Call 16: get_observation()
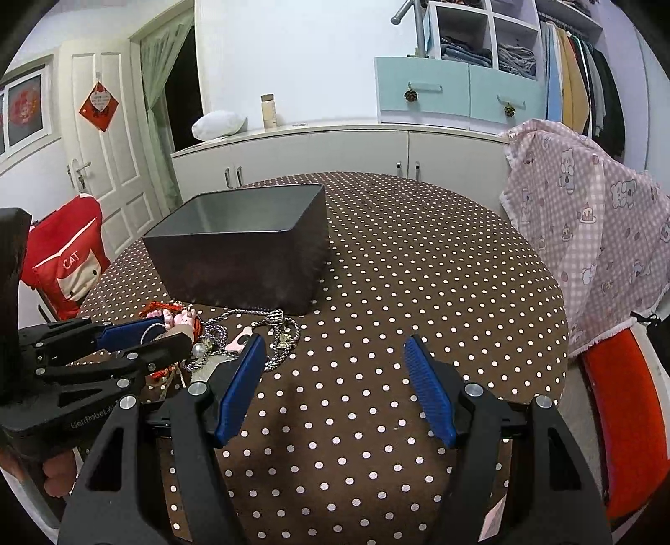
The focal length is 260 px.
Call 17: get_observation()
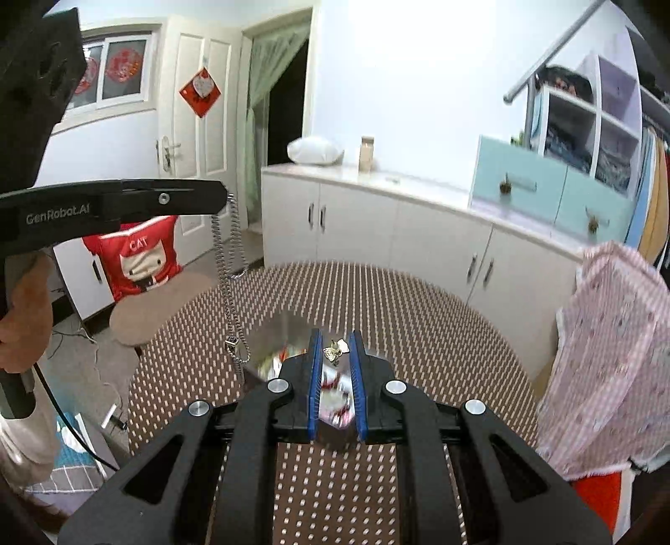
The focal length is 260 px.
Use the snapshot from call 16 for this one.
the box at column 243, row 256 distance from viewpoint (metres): 0.162
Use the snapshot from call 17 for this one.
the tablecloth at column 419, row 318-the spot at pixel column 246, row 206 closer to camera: tablecloth at column 419, row 318
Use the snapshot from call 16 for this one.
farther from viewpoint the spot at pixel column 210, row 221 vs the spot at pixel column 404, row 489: spot at pixel column 210, row 221
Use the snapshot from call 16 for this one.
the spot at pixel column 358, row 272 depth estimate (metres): 0.223
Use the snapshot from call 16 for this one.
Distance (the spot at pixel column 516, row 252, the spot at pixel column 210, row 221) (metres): 0.289
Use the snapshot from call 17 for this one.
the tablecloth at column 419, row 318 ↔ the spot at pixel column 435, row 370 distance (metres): 0.109
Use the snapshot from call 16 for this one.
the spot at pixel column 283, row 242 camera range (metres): 0.151
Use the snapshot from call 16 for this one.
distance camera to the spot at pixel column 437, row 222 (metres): 0.288
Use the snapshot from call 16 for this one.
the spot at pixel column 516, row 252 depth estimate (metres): 0.224
